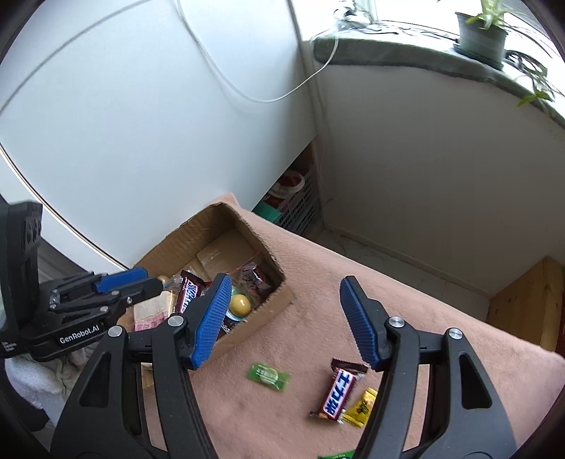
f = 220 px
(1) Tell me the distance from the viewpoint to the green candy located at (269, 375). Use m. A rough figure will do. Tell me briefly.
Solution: It's 0.21 metres away.
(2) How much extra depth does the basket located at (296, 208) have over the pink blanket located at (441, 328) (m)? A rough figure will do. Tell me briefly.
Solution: Something like 0.63 metres.
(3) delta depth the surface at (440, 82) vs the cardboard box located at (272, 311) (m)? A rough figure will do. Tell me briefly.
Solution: Something like 0.06 metres.
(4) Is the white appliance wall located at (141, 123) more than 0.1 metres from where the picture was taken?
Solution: yes
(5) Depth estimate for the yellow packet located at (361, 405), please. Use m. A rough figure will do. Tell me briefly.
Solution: Somewhere near 0.17 metres.
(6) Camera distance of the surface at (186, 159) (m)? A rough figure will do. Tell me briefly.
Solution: 0.34 metres.
